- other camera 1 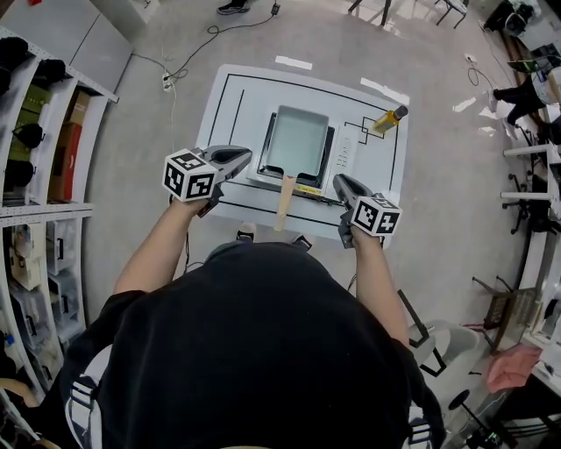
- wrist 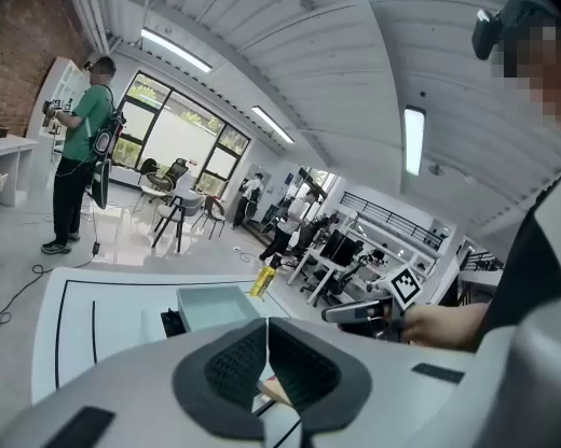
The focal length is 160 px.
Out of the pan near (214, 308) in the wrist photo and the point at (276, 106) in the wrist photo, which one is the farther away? the point at (276, 106) in the wrist photo
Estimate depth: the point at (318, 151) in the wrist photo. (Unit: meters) 3.77 m
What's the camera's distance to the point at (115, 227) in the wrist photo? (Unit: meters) 1.49 m
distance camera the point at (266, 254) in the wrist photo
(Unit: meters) 3.03 m
